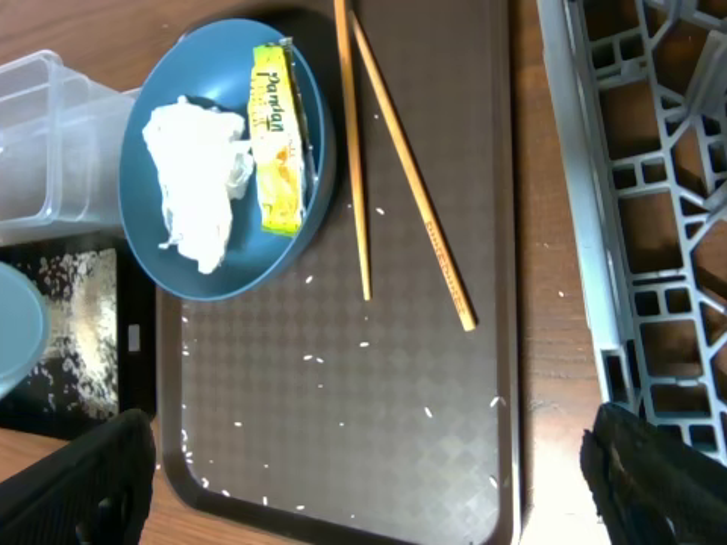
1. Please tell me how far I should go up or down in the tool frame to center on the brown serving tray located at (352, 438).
Down by 176 millimeters
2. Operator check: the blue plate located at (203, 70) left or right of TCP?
Left
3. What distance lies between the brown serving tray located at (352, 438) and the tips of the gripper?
259 millimeters
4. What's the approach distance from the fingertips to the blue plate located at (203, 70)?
346 millimeters
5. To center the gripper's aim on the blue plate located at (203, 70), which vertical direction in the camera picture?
Up
